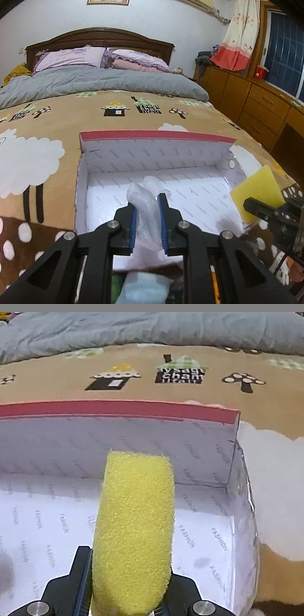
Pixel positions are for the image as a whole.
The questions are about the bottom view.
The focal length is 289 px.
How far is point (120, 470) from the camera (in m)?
0.10
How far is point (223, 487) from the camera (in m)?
0.25
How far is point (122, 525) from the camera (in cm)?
9.5
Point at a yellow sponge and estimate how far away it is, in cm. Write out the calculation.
Location: (134, 536)
Edges: (93, 541), (172, 545)
Span in the image = sqrt((172 - 93)**2 + (545 - 541)**2) = 79 px
Actual span ~ 2.7 cm
Distance from the camera = focal length * actual span / span in the image = 289 * 2.7 / 79 = 9.9 cm
